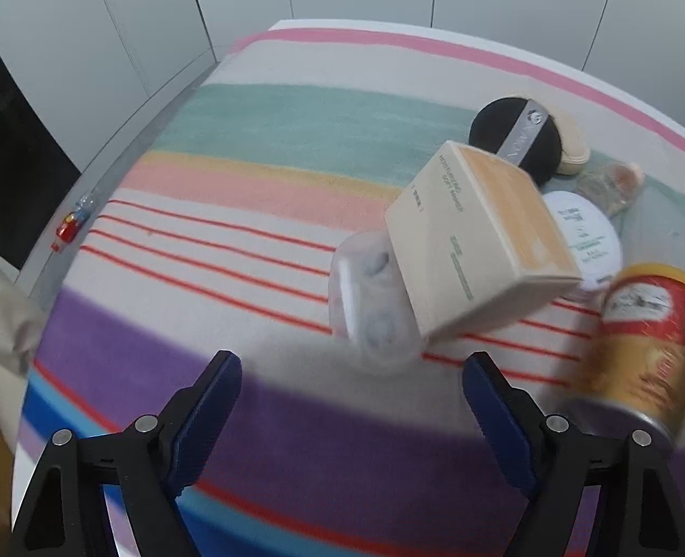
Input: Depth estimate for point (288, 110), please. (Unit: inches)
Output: Roughly 7.7 inches
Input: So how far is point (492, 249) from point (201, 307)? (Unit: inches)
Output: Roughly 4.8 inches
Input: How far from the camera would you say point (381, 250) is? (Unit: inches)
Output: Roughly 5.6 inches
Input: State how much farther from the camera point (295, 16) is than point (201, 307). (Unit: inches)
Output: Roughly 27.7 inches
